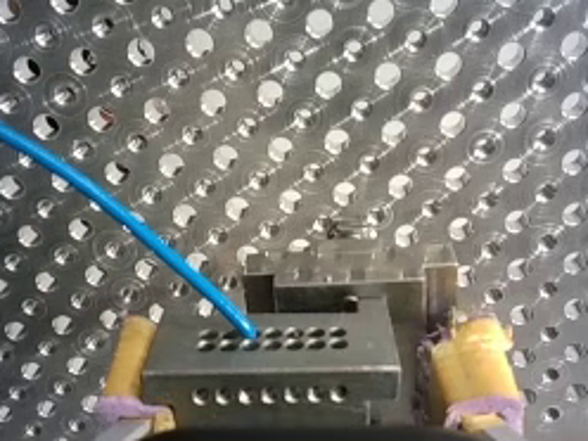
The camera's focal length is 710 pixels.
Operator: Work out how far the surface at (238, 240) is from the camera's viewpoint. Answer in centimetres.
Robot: Depth: 29 cm.
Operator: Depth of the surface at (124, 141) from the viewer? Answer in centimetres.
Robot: It's roughly 27 cm from the lens.
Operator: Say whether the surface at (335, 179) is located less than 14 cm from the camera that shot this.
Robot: no
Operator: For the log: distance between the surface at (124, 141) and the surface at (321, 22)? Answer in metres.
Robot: approx 0.09 m
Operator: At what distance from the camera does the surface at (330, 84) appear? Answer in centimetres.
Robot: Close to 26 cm.
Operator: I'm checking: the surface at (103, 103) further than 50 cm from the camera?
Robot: no
